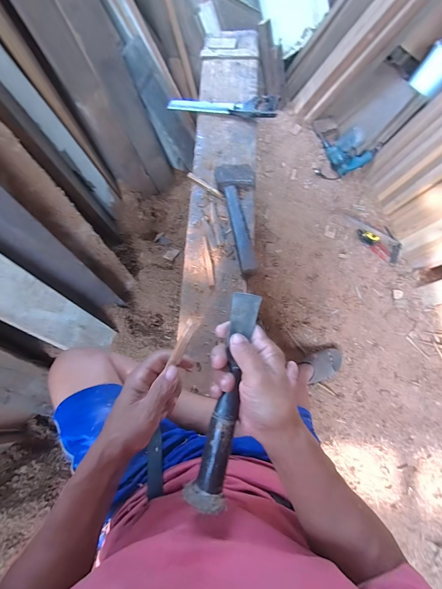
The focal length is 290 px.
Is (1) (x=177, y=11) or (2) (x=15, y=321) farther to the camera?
(1) (x=177, y=11)

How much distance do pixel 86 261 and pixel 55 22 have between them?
705 millimetres

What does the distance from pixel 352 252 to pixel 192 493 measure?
4.356 feet

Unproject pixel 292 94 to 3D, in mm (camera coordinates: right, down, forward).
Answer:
(396, -1114, 1634)

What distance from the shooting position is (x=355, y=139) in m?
1.492

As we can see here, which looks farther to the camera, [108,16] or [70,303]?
[108,16]

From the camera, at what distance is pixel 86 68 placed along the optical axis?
0.980 meters

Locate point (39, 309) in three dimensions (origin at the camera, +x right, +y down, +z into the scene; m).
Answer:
(-0.482, 0.039, 0.781)

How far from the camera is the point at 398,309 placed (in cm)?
128.9

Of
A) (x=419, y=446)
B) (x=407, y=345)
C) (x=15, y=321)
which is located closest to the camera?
(x=15, y=321)

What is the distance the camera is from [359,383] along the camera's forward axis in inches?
47.97

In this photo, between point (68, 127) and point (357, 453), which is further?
point (357, 453)

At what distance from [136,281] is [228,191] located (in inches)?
23.05

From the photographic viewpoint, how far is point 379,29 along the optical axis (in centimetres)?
121.1

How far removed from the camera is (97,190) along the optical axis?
114.4cm

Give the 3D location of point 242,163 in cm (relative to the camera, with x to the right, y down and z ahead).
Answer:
(6.2, -37.9, 85.1)

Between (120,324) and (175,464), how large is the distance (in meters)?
0.678

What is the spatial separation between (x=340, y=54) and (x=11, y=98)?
1.387 metres

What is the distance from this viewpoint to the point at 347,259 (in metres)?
1.397

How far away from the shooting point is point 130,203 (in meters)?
1.279

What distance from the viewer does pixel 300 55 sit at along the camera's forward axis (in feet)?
5.243

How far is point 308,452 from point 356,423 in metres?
1.064

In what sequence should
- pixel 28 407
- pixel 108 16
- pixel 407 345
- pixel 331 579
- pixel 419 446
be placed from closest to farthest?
pixel 331 579, pixel 28 407, pixel 108 16, pixel 419 446, pixel 407 345
